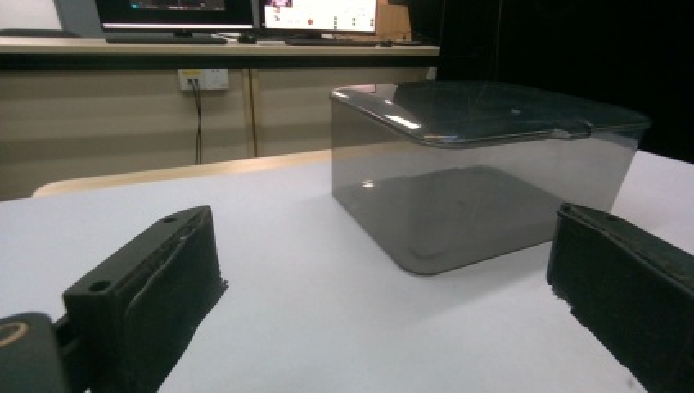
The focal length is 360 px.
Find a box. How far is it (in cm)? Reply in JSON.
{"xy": [475, 172], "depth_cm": 21.6}
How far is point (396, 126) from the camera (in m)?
0.227
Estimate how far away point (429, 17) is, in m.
1.966
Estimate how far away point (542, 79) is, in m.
1.382
